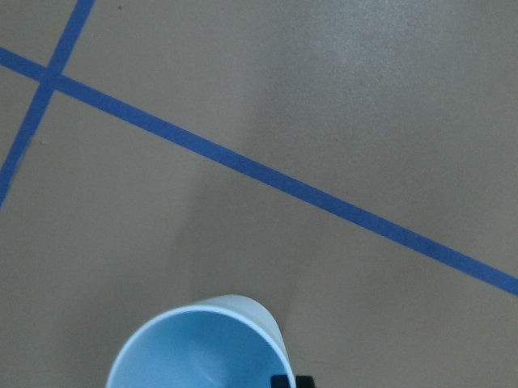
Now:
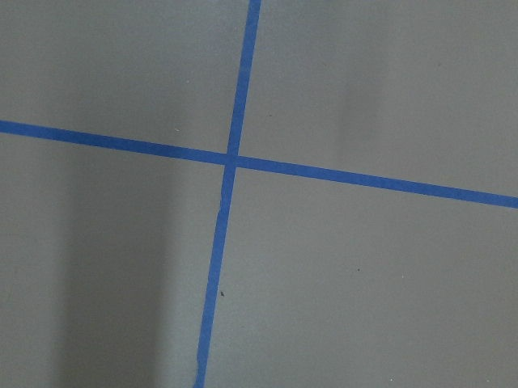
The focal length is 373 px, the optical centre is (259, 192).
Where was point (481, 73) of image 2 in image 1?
out of view
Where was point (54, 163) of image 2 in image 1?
[418, 287]
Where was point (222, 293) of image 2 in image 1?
out of view
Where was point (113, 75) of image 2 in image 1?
out of view
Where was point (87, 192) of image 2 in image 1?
[447, 337]
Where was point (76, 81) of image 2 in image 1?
[480, 187]
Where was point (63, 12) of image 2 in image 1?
[491, 95]
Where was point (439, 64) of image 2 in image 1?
out of view
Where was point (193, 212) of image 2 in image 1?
out of view
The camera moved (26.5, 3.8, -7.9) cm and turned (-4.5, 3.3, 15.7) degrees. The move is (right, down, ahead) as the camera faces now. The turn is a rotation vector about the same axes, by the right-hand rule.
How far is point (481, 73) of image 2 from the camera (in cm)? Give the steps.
Same point in image 1: out of view, so can't triangulate
Depth by eye ≈ 33.9 cm
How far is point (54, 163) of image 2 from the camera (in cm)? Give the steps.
Same point in image 1: (418, 287)
Lens distortion: small
With the camera's turn undone = (418, 287) rotated by (4.5, -3.3, -15.7) degrees = (407, 213)
Parallax in x = 407 - 54 = 353 px
Pixels from centre = 407 - 259 = 148 px
Depth = (focal length × move right - pixels from centre × move ahead) / parallax = (373 × 26.5 - 148 × (-7.9)) / 353 = (9884.5 - (-1169.2)) / 353 = 11053.7 / 353 = 31.3 cm
